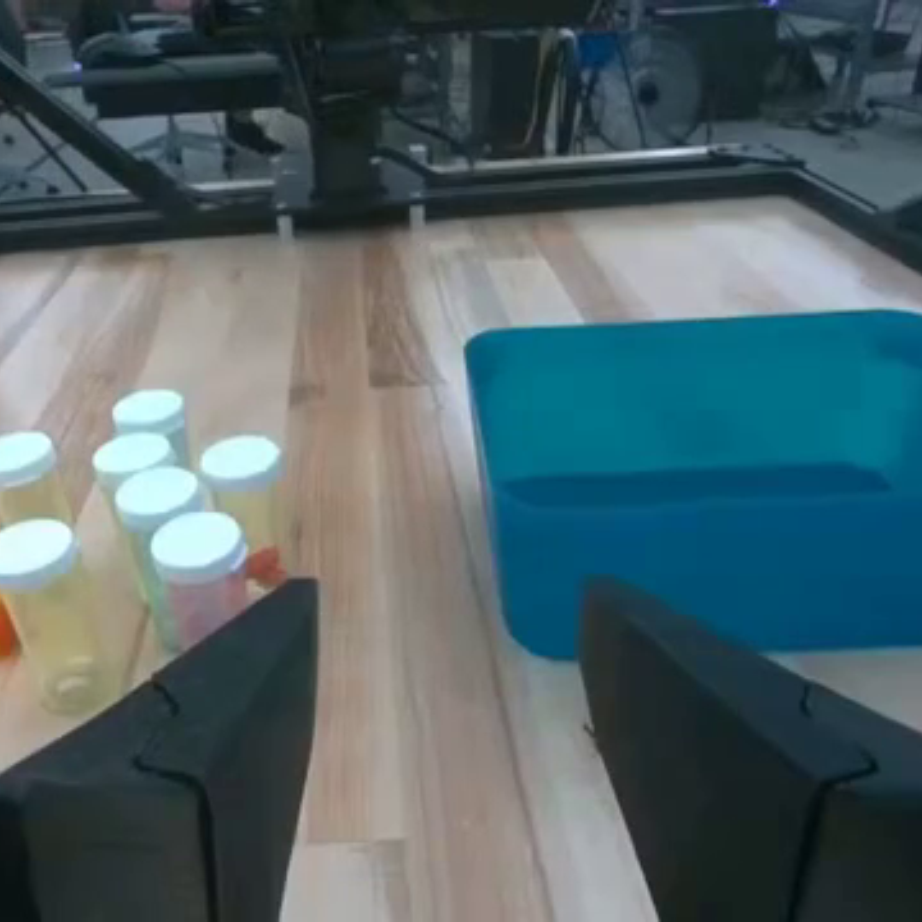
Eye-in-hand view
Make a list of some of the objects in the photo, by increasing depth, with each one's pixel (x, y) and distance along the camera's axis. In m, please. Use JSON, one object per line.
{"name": "clear jar with white lid", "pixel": [198, 557], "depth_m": 0.237}
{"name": "clear jar with white lid", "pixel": [149, 500], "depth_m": 0.262}
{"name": "clear jar with white lid", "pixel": [242, 475], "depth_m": 0.271}
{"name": "clear jar with white lid", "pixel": [119, 459], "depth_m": 0.284}
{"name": "clear jar with white lid", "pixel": [144, 411], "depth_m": 0.311}

